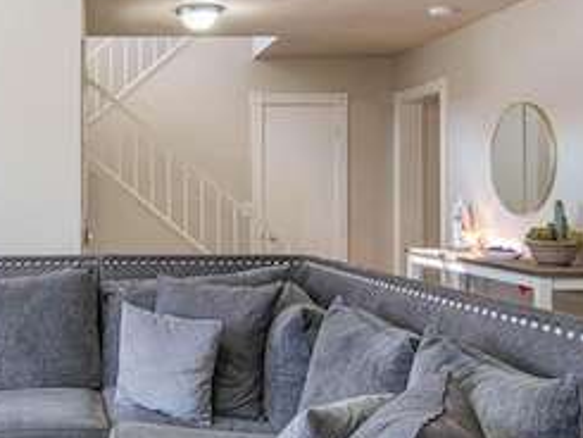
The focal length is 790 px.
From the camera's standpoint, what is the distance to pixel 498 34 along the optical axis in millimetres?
5170

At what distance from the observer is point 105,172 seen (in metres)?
5.88

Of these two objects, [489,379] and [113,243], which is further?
[113,243]

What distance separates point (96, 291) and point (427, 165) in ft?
13.6

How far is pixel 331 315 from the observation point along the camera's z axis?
8.36 ft

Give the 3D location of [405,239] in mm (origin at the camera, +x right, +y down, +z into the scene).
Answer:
(878, 174, 6800)

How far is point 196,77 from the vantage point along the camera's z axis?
21.8ft

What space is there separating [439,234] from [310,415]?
17.1ft

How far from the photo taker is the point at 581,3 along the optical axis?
437cm

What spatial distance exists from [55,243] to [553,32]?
2869 millimetres

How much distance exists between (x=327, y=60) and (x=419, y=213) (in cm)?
147

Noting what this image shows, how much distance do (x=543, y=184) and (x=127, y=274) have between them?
2410 millimetres

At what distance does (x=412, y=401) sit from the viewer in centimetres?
159

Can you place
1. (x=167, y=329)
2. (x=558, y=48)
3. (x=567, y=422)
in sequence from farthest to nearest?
(x=558, y=48)
(x=167, y=329)
(x=567, y=422)

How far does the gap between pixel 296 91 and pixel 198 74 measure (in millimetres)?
822

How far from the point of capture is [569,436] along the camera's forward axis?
146 centimetres

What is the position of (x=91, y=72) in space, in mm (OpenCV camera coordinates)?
(-1700, -1246, 6554)

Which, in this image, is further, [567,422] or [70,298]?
[70,298]

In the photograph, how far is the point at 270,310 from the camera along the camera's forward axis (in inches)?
120

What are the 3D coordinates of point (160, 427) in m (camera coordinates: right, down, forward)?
(-0.44, 0.69, 2.56)

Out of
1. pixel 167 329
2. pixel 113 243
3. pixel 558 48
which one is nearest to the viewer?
pixel 167 329

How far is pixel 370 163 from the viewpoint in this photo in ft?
22.6
